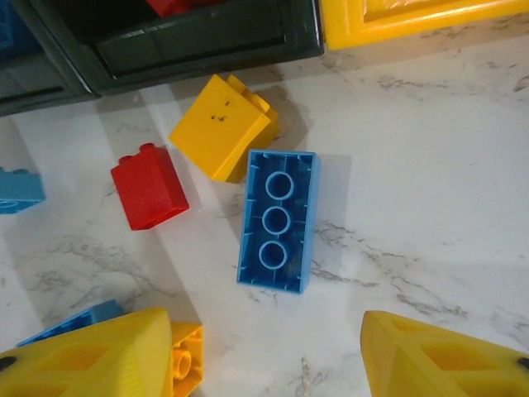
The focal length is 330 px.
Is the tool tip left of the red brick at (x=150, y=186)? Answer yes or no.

no

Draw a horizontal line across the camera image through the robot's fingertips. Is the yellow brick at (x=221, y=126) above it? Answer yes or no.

yes

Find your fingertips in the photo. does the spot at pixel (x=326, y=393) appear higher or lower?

lower

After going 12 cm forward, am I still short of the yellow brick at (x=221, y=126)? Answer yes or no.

no

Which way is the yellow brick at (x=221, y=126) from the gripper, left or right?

left

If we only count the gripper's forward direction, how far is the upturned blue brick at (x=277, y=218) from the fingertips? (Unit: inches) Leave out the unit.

2.6

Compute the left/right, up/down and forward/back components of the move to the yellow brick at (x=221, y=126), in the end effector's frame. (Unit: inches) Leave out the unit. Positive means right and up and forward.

-0.8, 1.6, 3.1

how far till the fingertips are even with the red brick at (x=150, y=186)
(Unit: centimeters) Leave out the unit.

9.4

